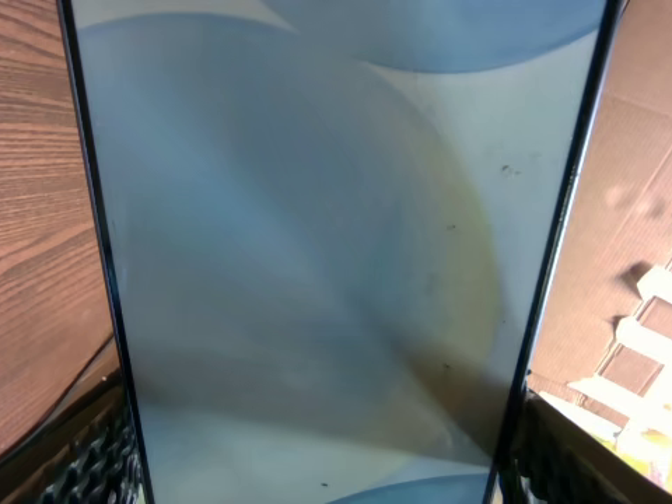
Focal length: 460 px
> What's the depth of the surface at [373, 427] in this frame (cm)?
About 9.2 centimetres.
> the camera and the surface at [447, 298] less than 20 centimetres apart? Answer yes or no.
Yes.
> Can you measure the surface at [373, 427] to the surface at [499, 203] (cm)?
About 5.0 centimetres.
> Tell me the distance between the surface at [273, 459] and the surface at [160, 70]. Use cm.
About 7.7 centimetres.
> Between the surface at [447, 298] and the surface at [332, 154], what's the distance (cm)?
About 3.2 centimetres.
